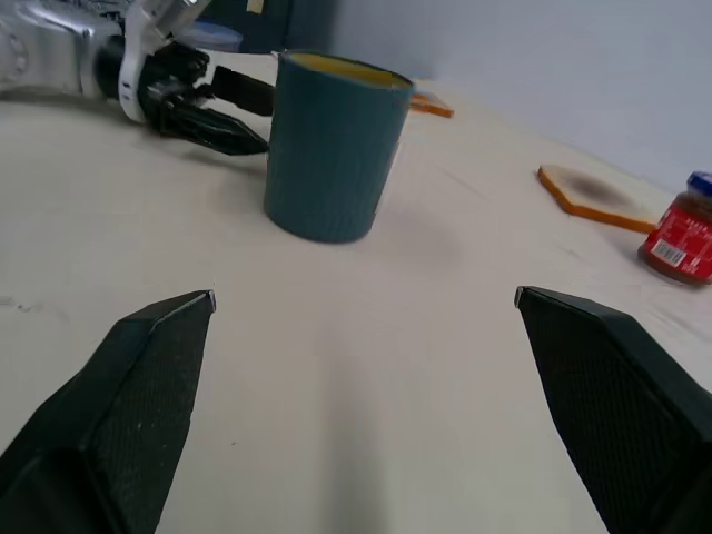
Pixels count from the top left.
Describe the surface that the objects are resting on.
a pale, off-white tabletop
Check which of the spot at (299, 156) and the spot at (626, 337) is farther from the camera.
spot at (299, 156)
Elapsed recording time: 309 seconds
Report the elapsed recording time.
309 seconds
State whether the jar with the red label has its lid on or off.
lid on
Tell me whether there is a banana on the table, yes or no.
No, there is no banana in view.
